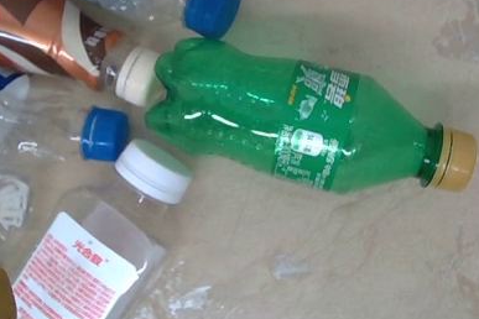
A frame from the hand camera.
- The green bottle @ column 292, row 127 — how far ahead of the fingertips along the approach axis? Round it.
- Approx. 0.13 m.
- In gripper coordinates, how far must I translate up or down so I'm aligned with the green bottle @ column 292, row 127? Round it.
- Shift 0.03 m down.
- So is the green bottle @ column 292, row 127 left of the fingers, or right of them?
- My answer: right.
